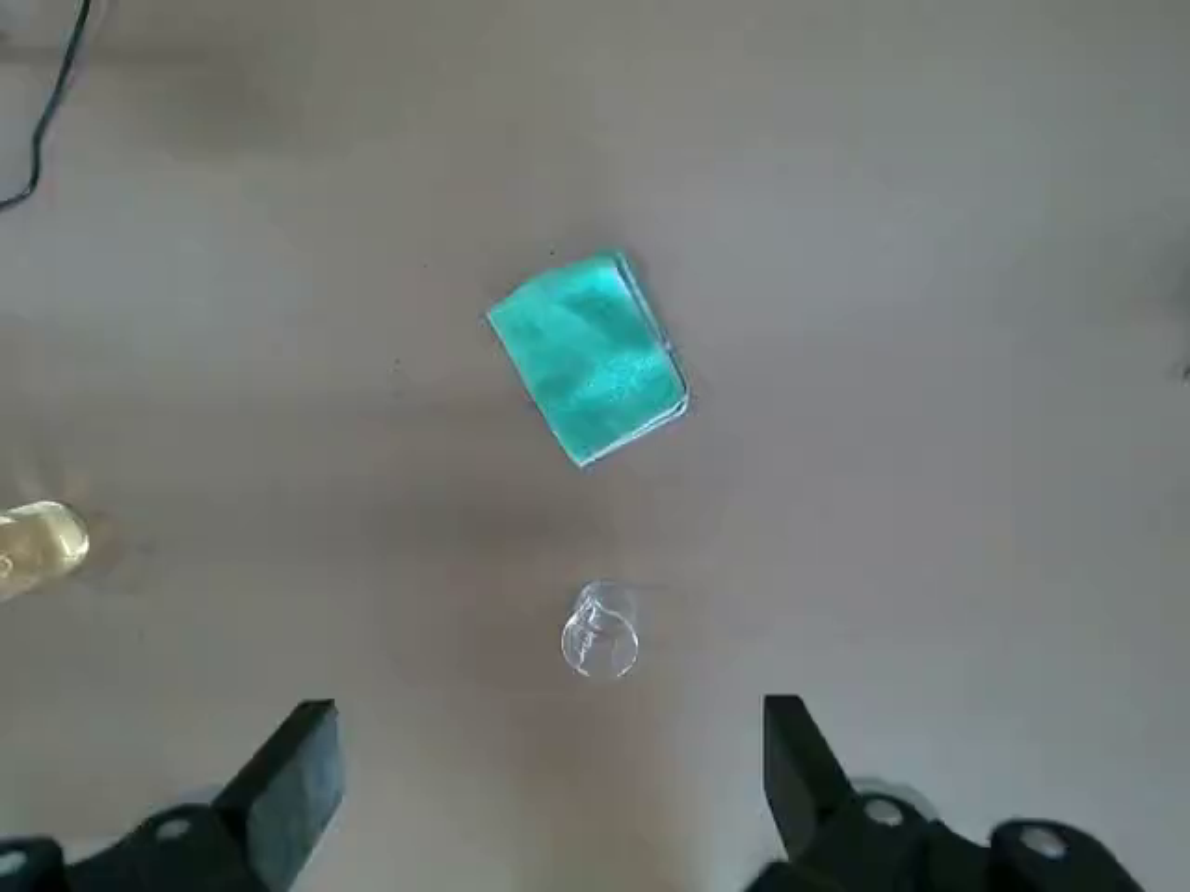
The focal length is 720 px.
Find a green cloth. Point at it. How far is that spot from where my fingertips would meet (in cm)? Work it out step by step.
Where the fingertips would meet: at (558, 701), depth ~ 15.6 cm
Green cloth: at (581, 335), depth ~ 56.6 cm
Ahead = object depth - fingertip depth = 56.6 - 15.6 = 41.0 cm
Right of the fingertips ~ -0.4 cm
Down from the fingertips ~ -14.4 cm
Straight-line distance = sqrt(ahead**2 + right**2 + down**2) = sqrt(41.0**2 + (-0.4)**2 + (-14.4)**2) = 43.5 cm
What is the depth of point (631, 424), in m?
0.585
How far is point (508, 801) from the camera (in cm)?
66.9
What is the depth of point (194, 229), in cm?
59.5
